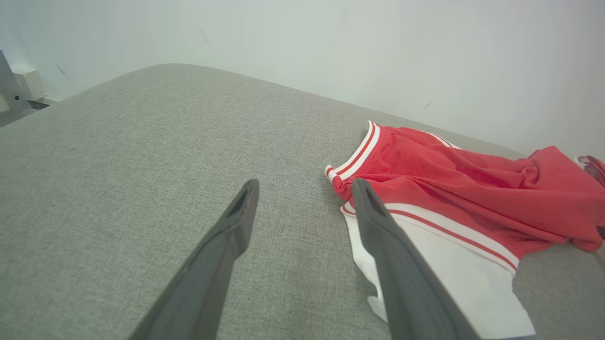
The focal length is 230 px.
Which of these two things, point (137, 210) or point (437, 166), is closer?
point (137, 210)

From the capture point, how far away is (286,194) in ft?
0.68

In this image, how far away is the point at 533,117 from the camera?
572 millimetres

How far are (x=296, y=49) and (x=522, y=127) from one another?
2.079 ft

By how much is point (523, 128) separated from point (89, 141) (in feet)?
2.94

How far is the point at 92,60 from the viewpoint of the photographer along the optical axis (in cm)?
59.4

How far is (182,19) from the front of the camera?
0.52 m

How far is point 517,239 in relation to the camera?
0.21 m

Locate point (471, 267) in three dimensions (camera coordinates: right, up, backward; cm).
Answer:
(13.6, -7.3, -18.1)

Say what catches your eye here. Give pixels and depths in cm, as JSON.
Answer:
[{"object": "garment", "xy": [449, 189], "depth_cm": 19.7}]

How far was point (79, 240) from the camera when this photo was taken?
0.484 ft

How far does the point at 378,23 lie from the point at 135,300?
2.027 feet

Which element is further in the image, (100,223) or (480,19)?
(480,19)

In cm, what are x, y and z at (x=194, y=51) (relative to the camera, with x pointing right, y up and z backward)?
(-27.7, 32.5, -56.4)

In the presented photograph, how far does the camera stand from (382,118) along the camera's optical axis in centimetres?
39.4

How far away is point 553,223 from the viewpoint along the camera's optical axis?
0.19 meters

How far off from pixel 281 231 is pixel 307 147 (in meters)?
0.12

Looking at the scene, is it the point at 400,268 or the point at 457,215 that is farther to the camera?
the point at 457,215
